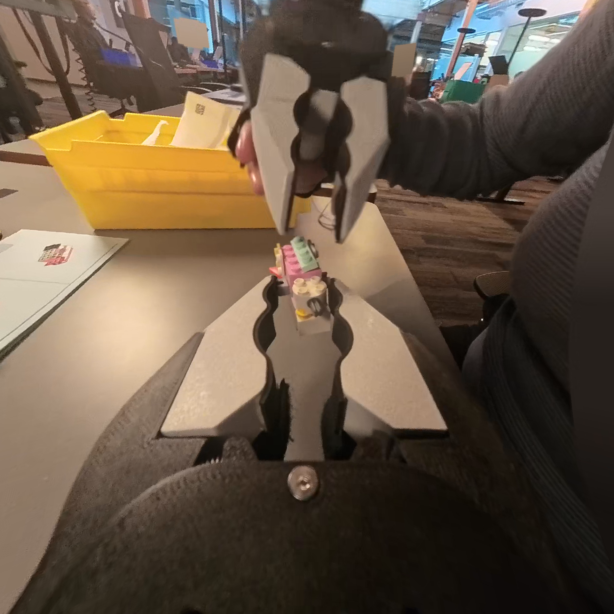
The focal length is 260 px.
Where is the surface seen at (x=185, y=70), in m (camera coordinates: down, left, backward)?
(-3.226, 1.654, -3.519)

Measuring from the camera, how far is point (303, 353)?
0.720 feet

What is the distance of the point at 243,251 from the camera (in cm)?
33.1

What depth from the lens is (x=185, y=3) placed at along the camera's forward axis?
167.23 inches

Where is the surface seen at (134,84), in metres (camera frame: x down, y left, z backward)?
(-2.426, 1.879, -2.806)

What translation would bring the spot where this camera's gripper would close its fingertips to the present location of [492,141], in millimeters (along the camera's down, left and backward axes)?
(-171, -209, -138)

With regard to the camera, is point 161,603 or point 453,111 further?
point 453,111

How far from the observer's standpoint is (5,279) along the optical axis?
246mm

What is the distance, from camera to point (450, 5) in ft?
15.889

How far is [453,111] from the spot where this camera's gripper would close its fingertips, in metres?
0.289

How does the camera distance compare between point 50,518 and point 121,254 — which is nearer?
point 50,518

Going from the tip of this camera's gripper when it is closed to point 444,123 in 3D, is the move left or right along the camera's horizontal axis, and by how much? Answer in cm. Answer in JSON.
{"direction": "right", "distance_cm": 14.6}

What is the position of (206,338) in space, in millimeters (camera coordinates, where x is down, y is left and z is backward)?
(11, 36, -91)

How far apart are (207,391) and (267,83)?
0.150m

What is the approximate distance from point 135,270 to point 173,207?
0.338 ft

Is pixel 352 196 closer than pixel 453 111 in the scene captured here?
Yes

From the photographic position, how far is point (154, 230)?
34.9 cm

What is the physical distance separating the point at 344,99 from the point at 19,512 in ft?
0.874

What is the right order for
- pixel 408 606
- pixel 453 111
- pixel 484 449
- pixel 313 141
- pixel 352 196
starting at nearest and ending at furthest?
pixel 408 606 < pixel 484 449 < pixel 352 196 < pixel 313 141 < pixel 453 111

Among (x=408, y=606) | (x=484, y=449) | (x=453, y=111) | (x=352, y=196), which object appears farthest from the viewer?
(x=453, y=111)

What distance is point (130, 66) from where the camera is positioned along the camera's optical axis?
2671 millimetres

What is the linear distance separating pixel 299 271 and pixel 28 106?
0.902 m

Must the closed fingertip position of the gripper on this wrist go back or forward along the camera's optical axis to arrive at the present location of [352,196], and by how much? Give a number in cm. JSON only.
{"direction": "back", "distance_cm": 3.1}

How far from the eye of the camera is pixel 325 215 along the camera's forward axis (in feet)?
1.466

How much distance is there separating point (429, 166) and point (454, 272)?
1.615 metres

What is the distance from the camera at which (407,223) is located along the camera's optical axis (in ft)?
7.254

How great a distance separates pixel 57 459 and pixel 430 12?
25.454ft
